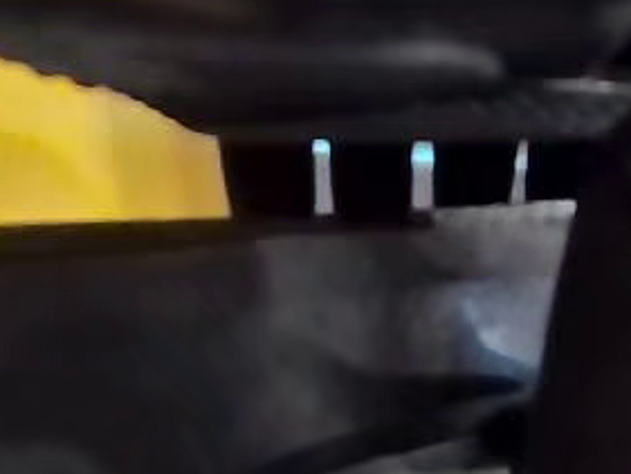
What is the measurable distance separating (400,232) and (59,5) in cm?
5.6

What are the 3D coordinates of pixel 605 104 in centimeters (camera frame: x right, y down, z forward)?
(2.7, -1.2, 5.9)

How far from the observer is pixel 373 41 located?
0.053 meters

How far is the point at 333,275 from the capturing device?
0.100m

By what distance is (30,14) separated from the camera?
0.186 ft

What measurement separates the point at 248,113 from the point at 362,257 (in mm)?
36

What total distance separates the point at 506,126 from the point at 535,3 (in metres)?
0.020

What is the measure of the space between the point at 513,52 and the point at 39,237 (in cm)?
7.5

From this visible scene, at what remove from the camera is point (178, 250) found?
3.98 inches

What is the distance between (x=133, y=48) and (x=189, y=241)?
4.6 cm

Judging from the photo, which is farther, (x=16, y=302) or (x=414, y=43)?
(x=16, y=302)

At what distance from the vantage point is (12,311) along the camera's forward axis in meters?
0.100

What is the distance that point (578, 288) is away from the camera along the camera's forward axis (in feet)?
0.215

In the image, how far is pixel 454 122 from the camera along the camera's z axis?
0.222 feet

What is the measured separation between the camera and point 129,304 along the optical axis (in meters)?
0.101

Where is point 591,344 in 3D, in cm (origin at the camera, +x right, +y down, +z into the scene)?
(2.7, 1.1, 6.3)

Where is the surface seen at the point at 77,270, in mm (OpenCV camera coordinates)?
(-33, 5, 101)

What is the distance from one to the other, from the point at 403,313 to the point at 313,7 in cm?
5.9

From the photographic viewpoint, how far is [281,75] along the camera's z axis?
6.0 cm
